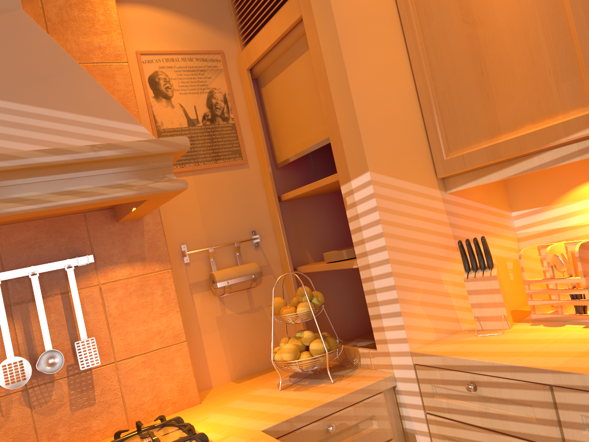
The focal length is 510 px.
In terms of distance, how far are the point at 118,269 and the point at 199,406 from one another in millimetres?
540

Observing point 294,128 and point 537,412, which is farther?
point 294,128

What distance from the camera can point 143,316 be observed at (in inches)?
67.4

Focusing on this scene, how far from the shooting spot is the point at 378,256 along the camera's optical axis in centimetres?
159

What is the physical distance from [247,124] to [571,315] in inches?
55.0

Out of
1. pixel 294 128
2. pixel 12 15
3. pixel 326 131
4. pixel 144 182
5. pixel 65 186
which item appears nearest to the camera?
pixel 65 186

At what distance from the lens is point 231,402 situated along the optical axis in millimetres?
1705

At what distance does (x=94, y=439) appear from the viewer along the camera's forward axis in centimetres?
159

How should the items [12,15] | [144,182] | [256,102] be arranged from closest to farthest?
[144,182] < [12,15] < [256,102]

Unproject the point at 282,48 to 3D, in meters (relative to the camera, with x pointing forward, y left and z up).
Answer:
(1.94, 0.05, 0.66)

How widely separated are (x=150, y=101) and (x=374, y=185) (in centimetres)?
97

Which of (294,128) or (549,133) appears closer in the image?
(549,133)

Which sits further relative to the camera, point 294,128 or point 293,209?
point 293,209

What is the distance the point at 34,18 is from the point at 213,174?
0.81m

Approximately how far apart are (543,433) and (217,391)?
1.11 metres

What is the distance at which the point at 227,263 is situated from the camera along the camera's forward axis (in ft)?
6.69

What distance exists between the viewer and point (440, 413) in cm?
147

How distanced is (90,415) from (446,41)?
1.60 m

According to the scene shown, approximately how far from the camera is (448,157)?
1.63 m

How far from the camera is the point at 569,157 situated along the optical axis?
4.35 feet

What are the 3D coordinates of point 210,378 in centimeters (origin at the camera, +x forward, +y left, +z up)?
(194, 32, -60)

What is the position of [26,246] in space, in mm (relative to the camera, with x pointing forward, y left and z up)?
(1571, 827, -77)

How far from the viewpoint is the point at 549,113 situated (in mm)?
1328
